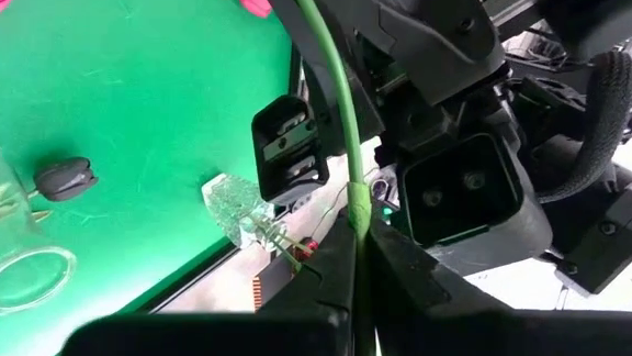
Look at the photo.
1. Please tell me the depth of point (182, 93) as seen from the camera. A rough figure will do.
40 centimeters
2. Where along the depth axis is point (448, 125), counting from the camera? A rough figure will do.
14 centimeters
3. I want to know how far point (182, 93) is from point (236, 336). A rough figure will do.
41 centimeters
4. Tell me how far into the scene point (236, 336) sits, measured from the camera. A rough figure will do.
3 centimeters
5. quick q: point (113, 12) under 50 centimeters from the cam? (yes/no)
yes
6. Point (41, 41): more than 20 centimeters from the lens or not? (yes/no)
yes
